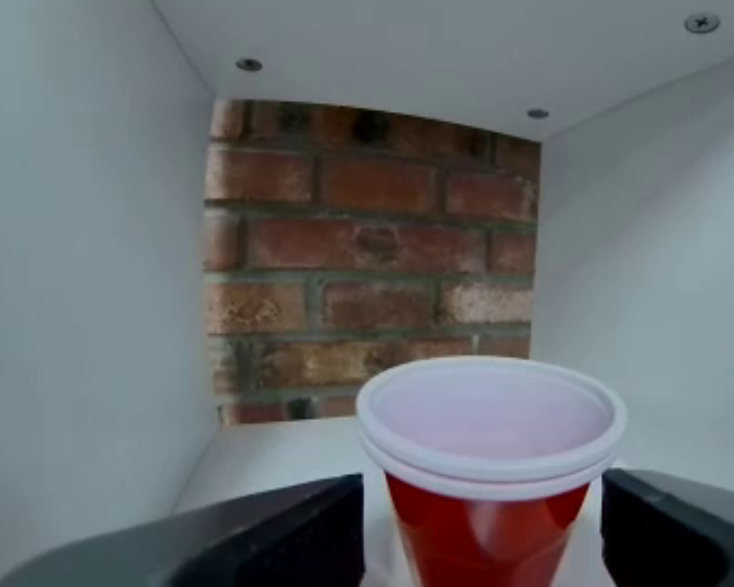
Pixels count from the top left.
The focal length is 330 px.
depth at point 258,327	334 mm.
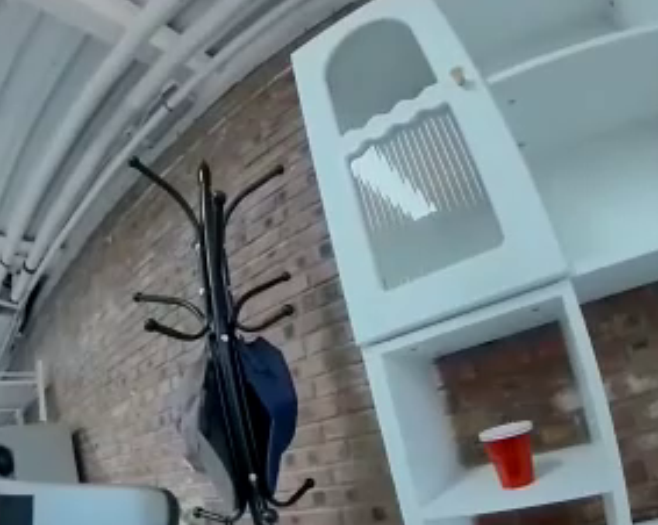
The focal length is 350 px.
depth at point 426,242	488 mm.
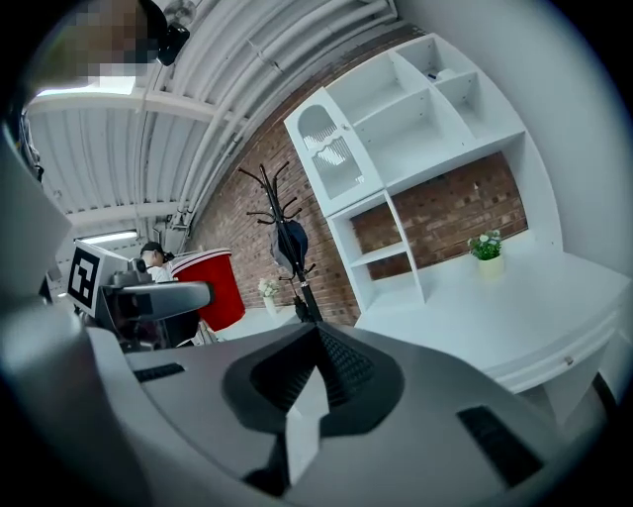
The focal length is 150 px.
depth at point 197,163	1247 mm.
